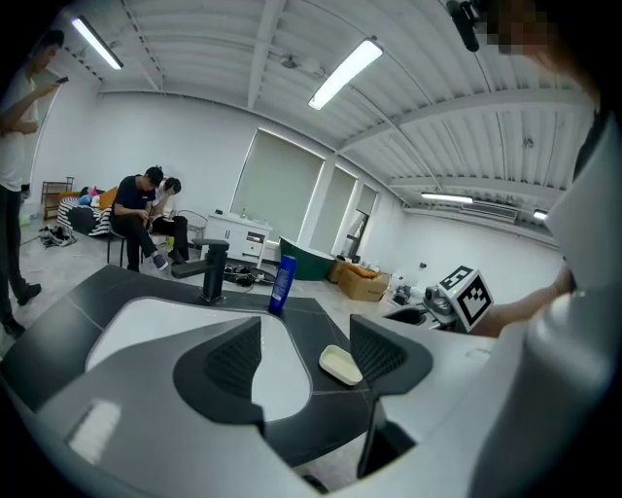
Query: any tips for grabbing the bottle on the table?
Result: Close the jaws around the middle of its body and keep it upright as you lift so it doesn't tip.
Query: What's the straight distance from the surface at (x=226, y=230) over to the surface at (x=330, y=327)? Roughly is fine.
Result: 223 centimetres.
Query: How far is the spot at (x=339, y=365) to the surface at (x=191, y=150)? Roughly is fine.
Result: 346 centimetres.
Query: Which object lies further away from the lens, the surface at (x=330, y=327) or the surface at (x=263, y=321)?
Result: The surface at (x=330, y=327).
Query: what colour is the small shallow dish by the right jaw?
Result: pale cream
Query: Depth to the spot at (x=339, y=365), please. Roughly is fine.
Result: 30 centimetres.
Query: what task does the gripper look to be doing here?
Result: tabletop pick-and-place, by the look of it
